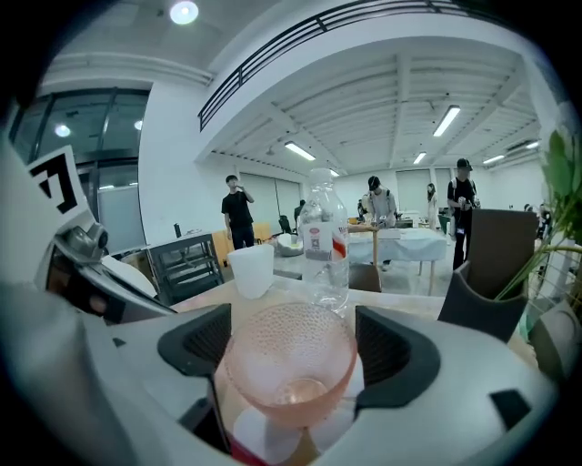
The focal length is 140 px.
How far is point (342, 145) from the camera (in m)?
3.111
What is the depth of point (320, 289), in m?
0.181
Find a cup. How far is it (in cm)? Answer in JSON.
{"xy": [251, 264], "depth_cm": 28.5}
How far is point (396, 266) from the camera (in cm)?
206.0
